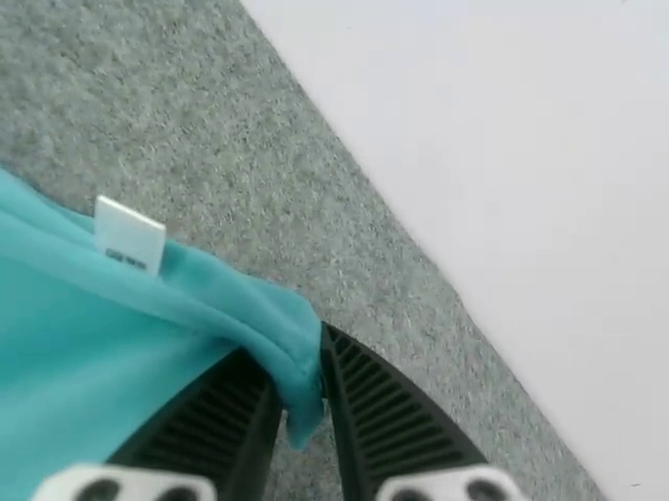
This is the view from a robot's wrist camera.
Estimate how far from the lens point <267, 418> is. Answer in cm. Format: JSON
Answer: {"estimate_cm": 10.3}
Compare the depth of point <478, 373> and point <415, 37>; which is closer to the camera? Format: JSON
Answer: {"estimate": "point <415, 37>"}
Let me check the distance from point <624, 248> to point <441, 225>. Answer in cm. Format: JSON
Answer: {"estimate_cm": 8.9}
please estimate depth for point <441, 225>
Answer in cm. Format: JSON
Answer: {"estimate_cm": 26.4}
